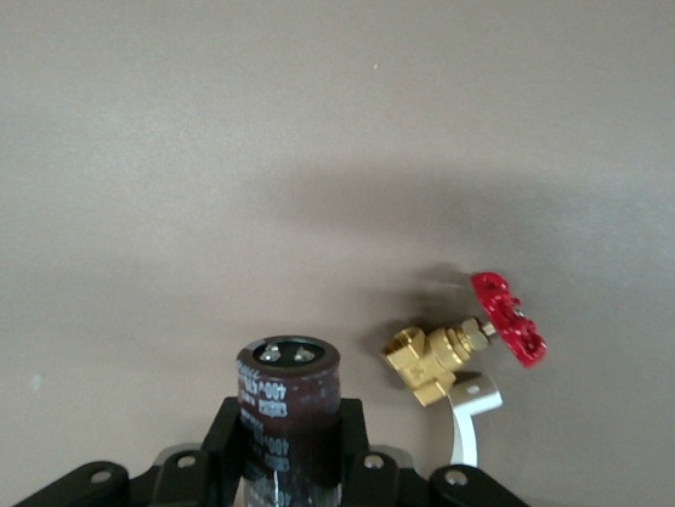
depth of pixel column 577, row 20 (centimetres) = 24.1
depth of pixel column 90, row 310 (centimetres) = 26.0
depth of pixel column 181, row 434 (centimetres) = 27.1
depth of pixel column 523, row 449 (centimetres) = 27.3
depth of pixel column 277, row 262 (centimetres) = 25.7
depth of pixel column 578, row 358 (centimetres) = 26.5
